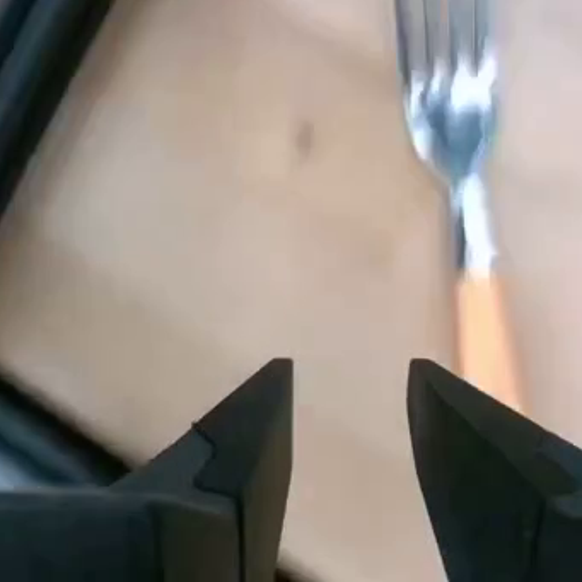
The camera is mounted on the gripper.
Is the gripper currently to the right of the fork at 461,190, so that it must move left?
No.
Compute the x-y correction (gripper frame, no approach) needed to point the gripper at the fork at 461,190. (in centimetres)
It's 3.9 centimetres to the right and 2.5 centimetres up in the gripper's frame.
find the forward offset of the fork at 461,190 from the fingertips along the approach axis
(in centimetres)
Around 6.3 centimetres to go.
